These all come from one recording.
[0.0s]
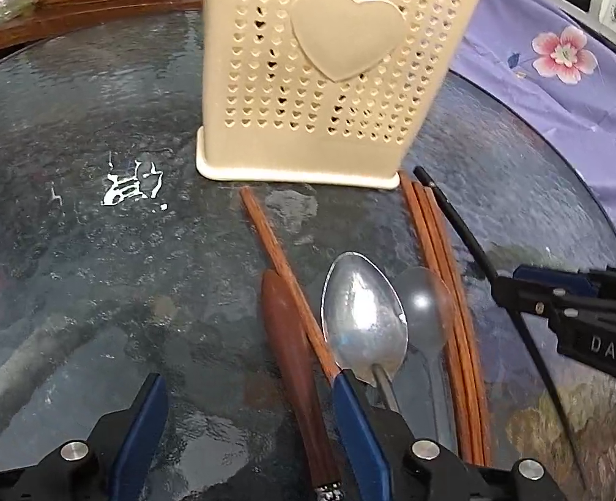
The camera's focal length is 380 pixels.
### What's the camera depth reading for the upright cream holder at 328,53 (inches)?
6.6

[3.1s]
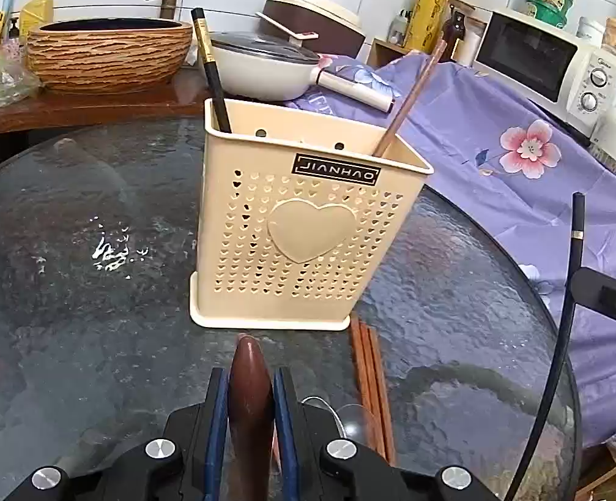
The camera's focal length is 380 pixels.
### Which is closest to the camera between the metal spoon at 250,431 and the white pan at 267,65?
metal spoon

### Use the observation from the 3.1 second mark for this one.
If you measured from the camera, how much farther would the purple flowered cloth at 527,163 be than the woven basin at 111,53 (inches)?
8.2

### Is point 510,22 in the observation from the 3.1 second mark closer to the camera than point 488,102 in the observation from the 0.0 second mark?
No

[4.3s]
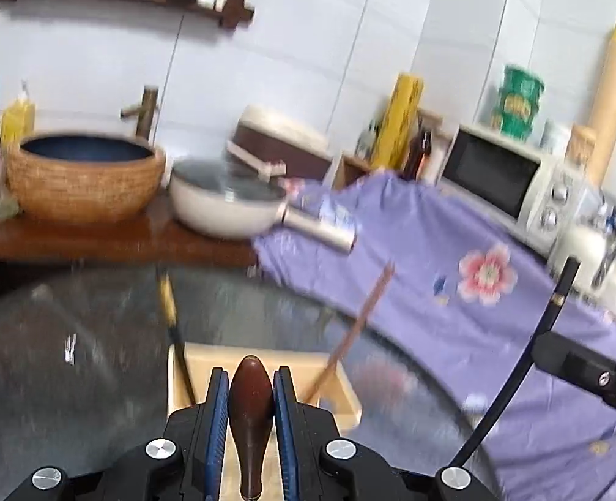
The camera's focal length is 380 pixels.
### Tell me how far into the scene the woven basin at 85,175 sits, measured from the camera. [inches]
24.0

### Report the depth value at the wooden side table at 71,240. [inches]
24.8

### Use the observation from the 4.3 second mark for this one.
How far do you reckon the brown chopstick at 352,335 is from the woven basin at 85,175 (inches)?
22.9

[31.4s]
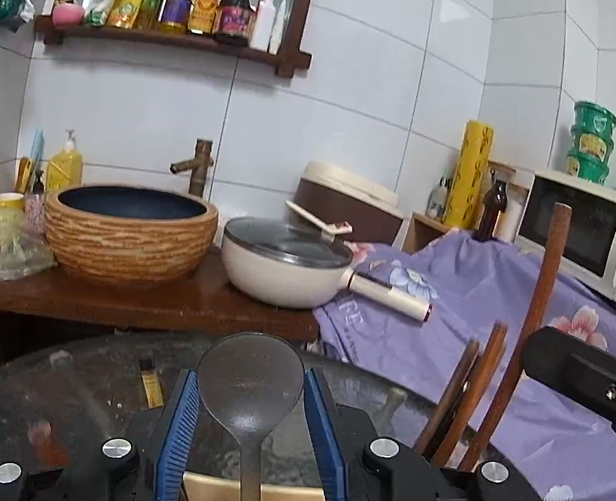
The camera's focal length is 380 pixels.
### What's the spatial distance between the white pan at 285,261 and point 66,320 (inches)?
18.3

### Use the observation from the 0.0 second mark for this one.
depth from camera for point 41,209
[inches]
6.9

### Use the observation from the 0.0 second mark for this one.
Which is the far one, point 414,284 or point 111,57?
point 111,57

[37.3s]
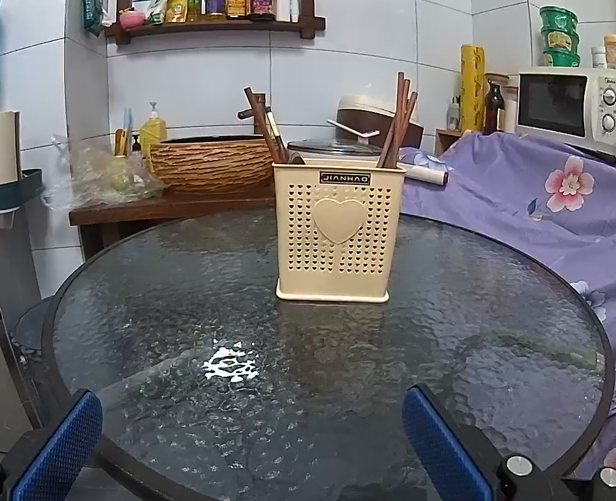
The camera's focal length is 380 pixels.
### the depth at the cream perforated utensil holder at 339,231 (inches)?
16.0

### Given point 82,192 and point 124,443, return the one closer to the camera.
point 124,443

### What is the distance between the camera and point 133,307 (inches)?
15.8

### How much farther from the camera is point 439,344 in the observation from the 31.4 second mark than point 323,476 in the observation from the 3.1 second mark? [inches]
25.6

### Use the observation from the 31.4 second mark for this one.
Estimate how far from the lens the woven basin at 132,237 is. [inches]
23.5

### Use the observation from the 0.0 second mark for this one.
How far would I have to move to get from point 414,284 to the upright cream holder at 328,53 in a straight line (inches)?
4.8

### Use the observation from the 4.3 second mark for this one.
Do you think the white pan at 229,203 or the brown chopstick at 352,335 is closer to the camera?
brown chopstick

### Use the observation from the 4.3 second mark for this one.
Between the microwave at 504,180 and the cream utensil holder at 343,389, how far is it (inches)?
36.1

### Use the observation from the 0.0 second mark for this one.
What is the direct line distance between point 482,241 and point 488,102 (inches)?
14.2

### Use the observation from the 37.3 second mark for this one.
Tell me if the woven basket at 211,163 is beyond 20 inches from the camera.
Yes

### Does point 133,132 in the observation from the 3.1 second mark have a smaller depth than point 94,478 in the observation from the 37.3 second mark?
Yes

